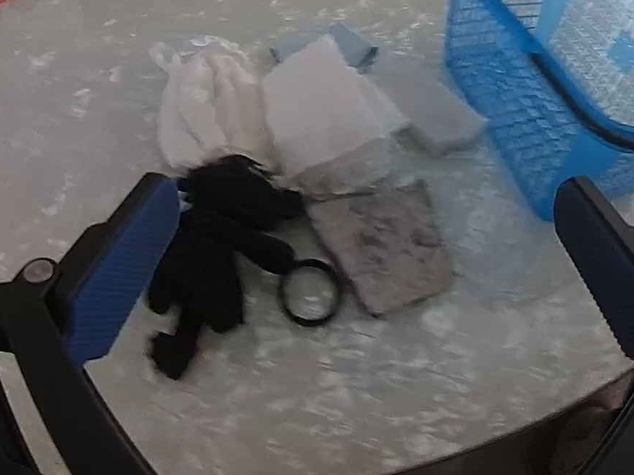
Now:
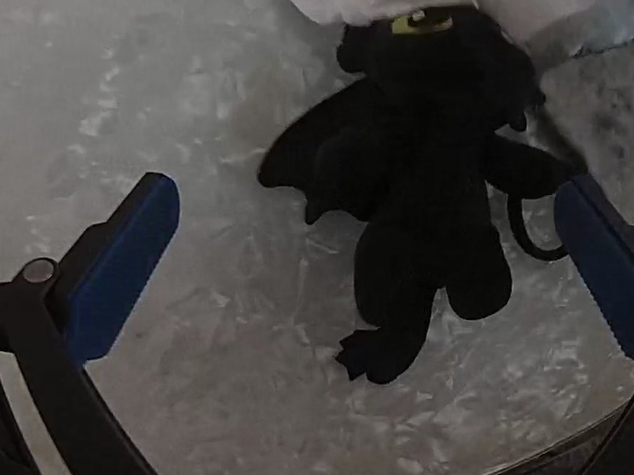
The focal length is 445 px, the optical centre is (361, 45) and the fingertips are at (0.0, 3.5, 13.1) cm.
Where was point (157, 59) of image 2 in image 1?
[92, 182]
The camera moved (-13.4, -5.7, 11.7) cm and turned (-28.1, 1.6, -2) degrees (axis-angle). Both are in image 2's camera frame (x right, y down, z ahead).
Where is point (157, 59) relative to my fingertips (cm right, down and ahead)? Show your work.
In image 1: (92, 182)
Lens distortion: too large to triangulate
Estimated depth ≈ 19.5 cm
Right of the camera ≈ -9.6 cm
Down from the camera ≈ 0.6 cm
From the fingertips = (right, down, depth) - fingertips = (-9.6, 0.6, 19.5) - (0.0, 3.5, 13.1) = (-9.6, -2.9, 6.4) cm
Would closing now pinch that exact spot? no
